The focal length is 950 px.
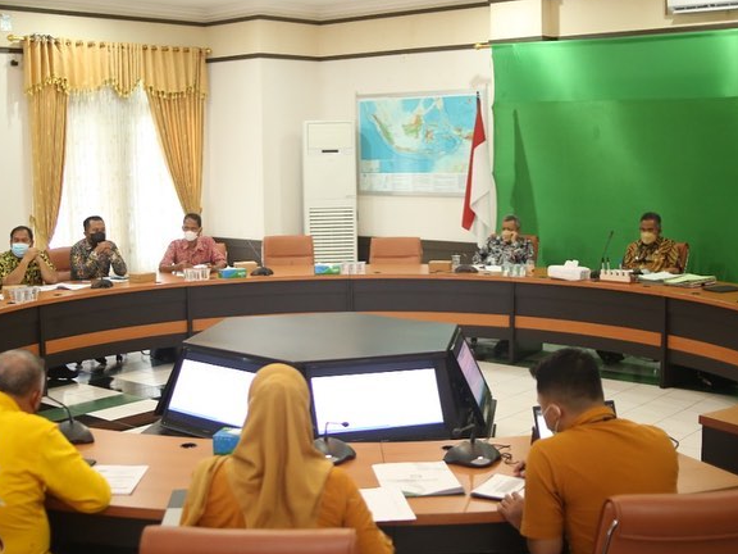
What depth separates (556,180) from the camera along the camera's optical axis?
844 cm

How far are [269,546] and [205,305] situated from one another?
537 centimetres

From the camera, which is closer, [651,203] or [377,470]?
[377,470]

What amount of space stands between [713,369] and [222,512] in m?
4.74

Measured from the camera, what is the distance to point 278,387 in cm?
220

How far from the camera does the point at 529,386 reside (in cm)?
677

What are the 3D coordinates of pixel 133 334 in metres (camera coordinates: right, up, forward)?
(-1.74, -0.42, 6.93)

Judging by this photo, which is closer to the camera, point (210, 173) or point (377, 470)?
point (377, 470)

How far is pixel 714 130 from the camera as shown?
300 inches

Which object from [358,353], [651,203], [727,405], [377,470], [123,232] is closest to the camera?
[377,470]

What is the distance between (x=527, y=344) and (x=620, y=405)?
1.38 metres

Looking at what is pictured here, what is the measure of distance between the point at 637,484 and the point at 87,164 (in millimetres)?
7685

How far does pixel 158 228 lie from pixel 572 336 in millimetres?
4664

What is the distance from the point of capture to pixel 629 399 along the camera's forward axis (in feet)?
21.0

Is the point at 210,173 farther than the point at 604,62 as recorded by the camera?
Yes

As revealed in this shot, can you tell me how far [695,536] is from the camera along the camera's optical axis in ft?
7.32

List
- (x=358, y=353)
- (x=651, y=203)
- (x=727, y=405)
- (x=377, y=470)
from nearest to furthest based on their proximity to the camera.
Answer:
(x=377, y=470)
(x=358, y=353)
(x=727, y=405)
(x=651, y=203)

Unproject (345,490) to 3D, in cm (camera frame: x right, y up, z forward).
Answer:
(-6, -51, 231)

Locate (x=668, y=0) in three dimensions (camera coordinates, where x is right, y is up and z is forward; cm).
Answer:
(242, 224, 778)

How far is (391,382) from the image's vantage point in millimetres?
3774

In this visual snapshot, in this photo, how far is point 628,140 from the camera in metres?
8.02

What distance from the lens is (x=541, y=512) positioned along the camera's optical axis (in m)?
2.48

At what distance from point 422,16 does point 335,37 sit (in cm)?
110
